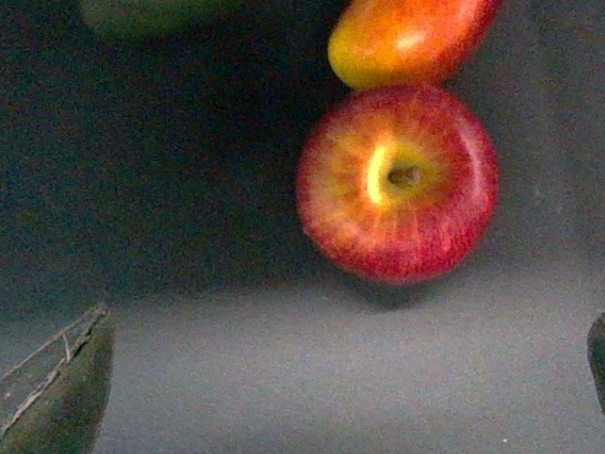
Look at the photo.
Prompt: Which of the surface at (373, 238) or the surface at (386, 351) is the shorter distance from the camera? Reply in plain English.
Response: From the camera's viewpoint, the closer of the surface at (373, 238) and the surface at (386, 351) is the surface at (373, 238).

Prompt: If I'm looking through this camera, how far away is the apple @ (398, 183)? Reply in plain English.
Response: In camera coordinates, the apple @ (398, 183) has a depth of 207 mm.

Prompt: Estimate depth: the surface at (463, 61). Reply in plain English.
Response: Measured from the camera, the surface at (463, 61) is 276 mm away.

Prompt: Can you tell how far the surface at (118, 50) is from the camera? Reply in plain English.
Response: The z-distance from the camera to the surface at (118, 50) is 289 mm.

